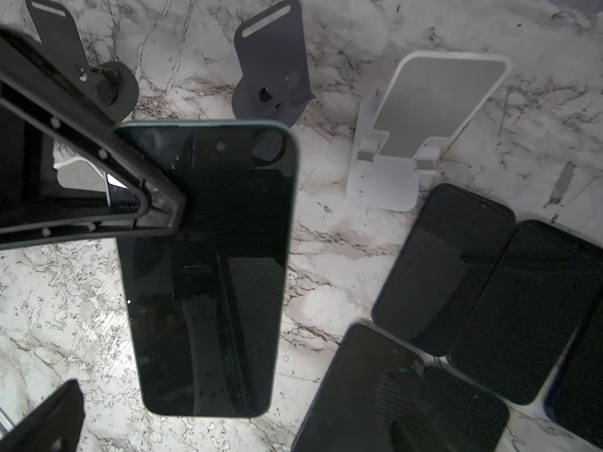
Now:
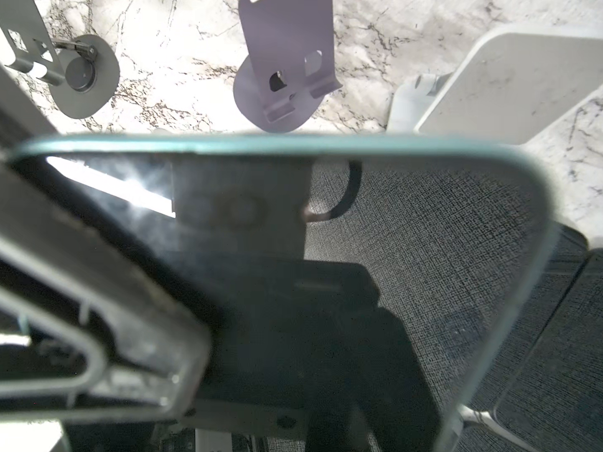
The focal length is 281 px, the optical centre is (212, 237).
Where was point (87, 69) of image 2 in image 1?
[112, 89]
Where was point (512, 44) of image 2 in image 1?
[422, 64]
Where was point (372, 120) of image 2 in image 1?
[344, 125]
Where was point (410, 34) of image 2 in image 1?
[371, 58]
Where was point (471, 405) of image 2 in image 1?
[429, 350]
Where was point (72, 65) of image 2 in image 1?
[99, 85]
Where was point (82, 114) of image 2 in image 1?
hidden
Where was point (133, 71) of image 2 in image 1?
[150, 90]
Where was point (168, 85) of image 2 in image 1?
[178, 100]
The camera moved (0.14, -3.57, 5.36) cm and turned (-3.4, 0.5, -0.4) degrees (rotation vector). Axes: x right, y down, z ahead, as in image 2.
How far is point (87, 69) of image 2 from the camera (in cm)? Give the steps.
In image 1: (112, 89)
Lens distortion: small, but non-square pixels can throw off triangulation
Estimated depth ≈ 29.9 cm
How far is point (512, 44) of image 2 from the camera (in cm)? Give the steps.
In image 1: (422, 64)
Lens distortion: small, but non-square pixels can throw off triangulation
Estimated depth ≈ 13.2 cm
